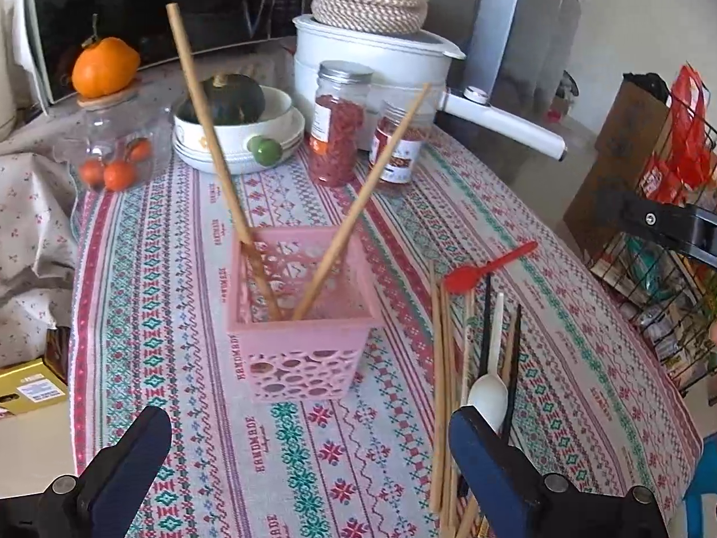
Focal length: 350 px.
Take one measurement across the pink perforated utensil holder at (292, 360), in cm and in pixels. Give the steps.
Real size ≈ 11.6 cm
Edges: (302, 228), (305, 400)
Size in the image = √((305 − 302)² + (400 − 228)²) = 172 px
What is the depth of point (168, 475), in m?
0.20
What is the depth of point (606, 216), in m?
0.80
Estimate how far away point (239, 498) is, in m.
0.20
